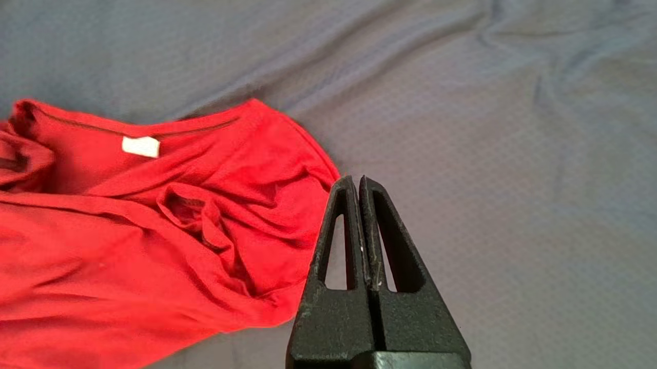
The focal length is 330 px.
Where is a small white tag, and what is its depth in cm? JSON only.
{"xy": [142, 146], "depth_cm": 24.8}
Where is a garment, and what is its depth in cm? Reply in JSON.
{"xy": [156, 246], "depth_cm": 24.5}
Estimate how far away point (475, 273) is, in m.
0.290
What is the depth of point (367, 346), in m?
0.069
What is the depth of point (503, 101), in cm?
29.2
